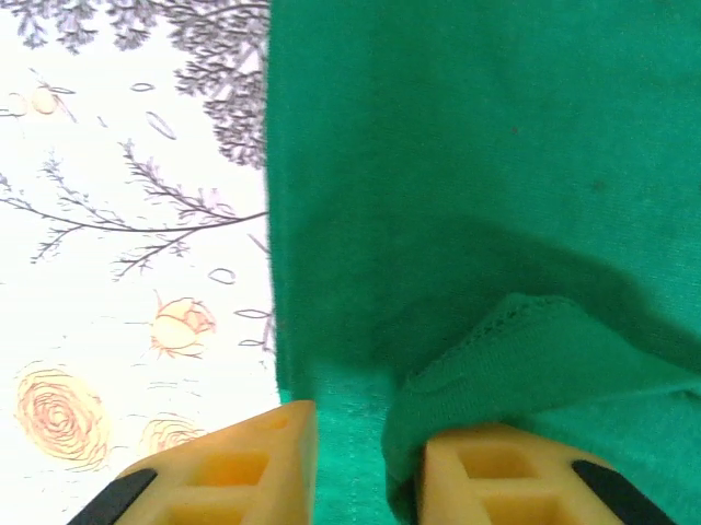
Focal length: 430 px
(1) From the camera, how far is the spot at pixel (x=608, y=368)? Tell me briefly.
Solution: Roughly 8.3 centimeters from the viewpoint.
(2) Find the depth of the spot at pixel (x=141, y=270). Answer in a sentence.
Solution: It's roughly 11.2 centimeters from the lens.
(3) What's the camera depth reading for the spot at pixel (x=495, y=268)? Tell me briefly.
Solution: Around 9.0 centimeters.
